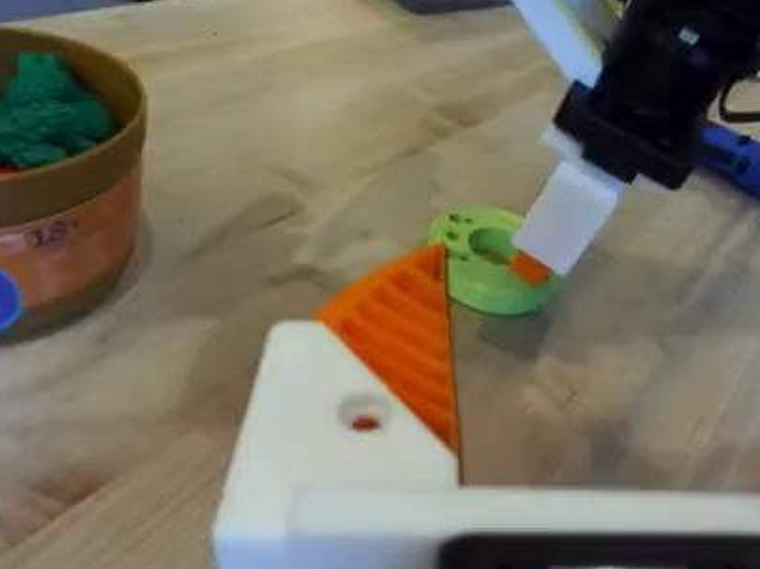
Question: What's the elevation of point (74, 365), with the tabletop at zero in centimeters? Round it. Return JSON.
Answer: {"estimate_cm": 0}

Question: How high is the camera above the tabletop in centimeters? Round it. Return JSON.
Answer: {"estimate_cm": 27}

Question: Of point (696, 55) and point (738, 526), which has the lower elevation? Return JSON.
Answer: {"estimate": "point (696, 55)"}

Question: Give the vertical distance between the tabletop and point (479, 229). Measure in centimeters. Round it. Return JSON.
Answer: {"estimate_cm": 2}

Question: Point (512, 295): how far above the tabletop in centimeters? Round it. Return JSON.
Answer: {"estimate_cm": 2}

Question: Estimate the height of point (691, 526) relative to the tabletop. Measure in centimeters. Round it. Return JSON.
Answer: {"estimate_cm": 22}

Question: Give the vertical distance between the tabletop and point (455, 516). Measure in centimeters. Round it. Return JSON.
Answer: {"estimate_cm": 21}

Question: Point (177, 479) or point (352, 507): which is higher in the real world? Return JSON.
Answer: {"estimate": "point (352, 507)"}

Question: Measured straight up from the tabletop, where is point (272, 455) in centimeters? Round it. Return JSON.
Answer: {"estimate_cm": 21}

